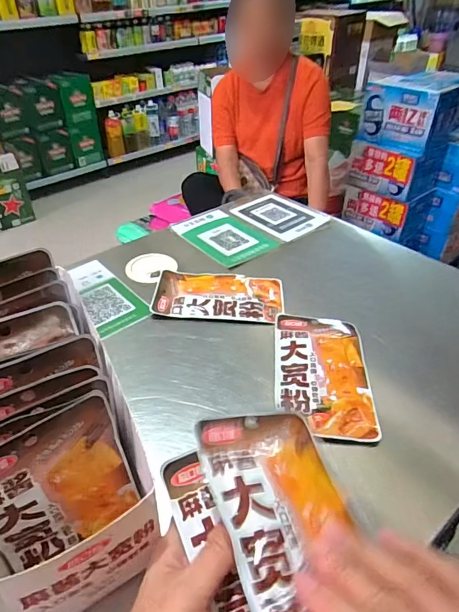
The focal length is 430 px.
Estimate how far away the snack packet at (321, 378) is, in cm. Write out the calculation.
Opposite edges: (327, 318), (327, 439)
Actual size ≈ 11.8 cm
Size in the image = 439 − 318 = 121 px
Distance from the camera = focal length × actual size / size in the image = 430 × 11.8 / 121 = 41.9 cm
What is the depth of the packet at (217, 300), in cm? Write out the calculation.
Opposite edges: (154, 293), (284, 301)
Actual size ≈ 15.8 cm
Size in the image = √((284 − 154)² + (301 − 293)²) = 130 px
Distance from the camera = focal length × actual size / size in the image = 430 × 15.8 / 130 = 52.3 cm
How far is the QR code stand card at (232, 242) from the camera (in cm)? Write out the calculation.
Opposite edges: (171, 227), (280, 244)
Actual size ≈ 16.6 cm
Size in the image = √((280 − 171)² + (244 − 227)²) = 110 px
Distance from the camera = focal length × actual size / size in the image = 430 × 16.6 / 110 = 64.9 cm
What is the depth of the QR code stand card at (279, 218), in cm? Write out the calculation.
Opposite edges: (229, 209), (330, 219)
Actual size ≈ 16.3 cm
Size in the image = √((330 − 229)² + (219 − 209)²) = 101 px
Distance from the camera = focal length × actual size / size in the image = 430 × 16.3 / 101 = 69.4 cm
